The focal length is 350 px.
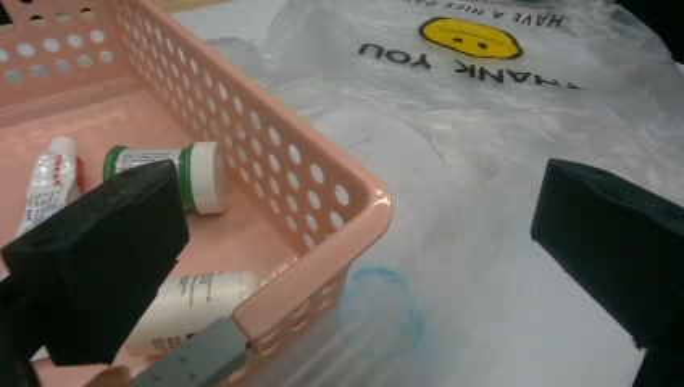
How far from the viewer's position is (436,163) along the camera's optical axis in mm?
258

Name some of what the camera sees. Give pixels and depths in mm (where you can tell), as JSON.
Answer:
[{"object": "green-capped bottle", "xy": [187, 179], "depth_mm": 180}, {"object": "clear blue-rimmed lid", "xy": [379, 310]}, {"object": "white tube", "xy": [49, 183], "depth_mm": 188}, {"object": "white bottle", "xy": [197, 303], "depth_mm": 141}]

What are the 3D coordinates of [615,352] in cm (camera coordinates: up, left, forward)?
(-8.0, -13.8, 17.6)

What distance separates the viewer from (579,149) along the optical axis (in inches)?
11.28

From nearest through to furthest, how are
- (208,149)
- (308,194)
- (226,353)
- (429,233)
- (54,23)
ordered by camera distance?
(226,353) → (308,194) → (208,149) → (429,233) → (54,23)

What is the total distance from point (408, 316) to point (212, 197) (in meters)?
0.120

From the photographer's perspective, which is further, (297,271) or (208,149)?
(208,149)

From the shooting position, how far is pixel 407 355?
16.6cm

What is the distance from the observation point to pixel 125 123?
25.4 centimetres

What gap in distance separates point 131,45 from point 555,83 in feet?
1.276

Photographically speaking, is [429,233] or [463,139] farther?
[463,139]

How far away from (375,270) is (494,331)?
6.8cm

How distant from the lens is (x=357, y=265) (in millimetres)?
196

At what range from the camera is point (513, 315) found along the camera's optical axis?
0.606ft

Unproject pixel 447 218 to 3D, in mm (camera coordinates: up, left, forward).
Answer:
(-16, -67, 224)

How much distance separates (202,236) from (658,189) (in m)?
0.324

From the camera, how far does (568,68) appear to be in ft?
1.249

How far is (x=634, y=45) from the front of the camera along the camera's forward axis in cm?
42.5
